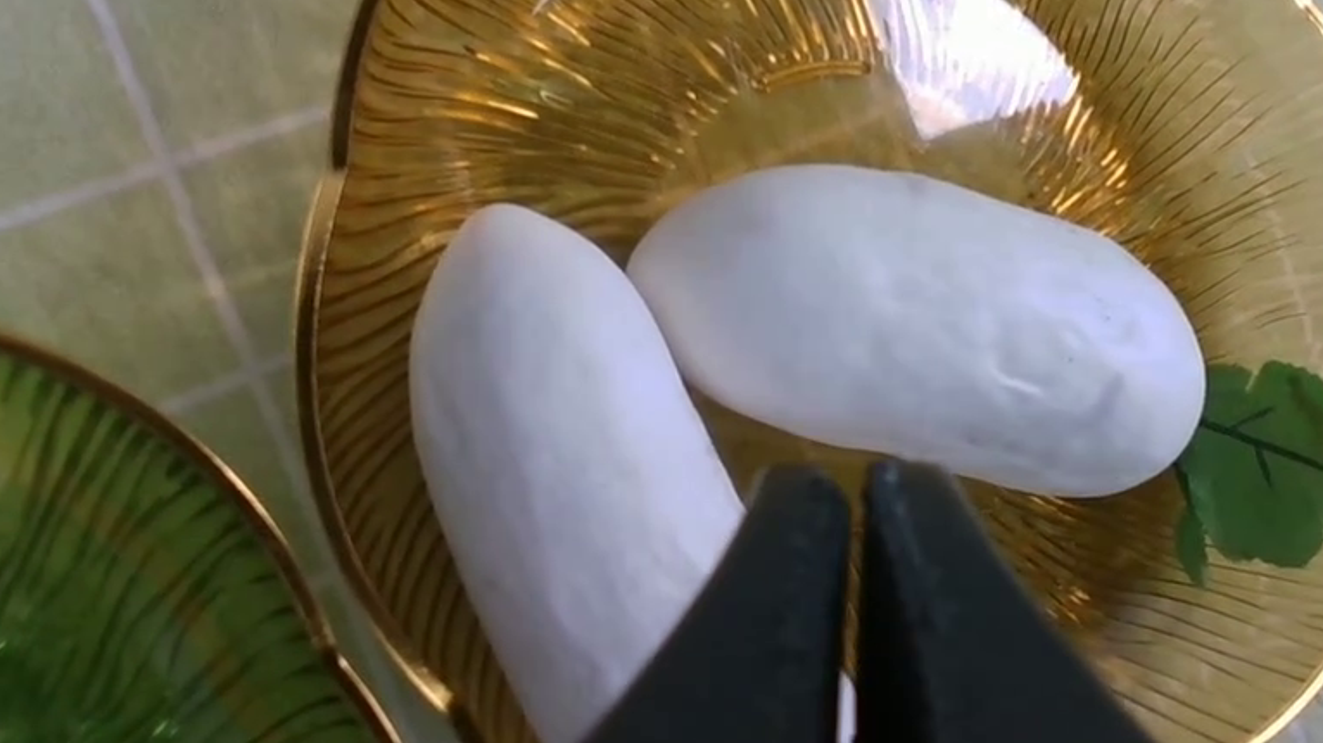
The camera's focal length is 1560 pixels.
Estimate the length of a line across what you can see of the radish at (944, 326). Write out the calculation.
Physical span ≈ 12.2 cm
Opposite edges: (634, 252), (1202, 388)
Apparent span = √((1202 - 634)² + (388 - 252)²) = 584 px
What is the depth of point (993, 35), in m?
0.362
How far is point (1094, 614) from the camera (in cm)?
35.4
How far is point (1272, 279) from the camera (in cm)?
37.4
